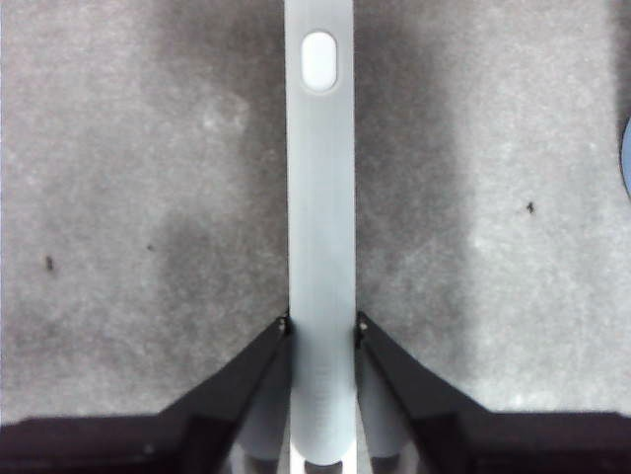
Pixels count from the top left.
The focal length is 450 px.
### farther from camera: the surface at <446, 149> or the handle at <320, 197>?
surface at <446, 149>

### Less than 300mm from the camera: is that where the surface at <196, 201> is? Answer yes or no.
yes

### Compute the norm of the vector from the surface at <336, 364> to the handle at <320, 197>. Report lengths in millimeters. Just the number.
43

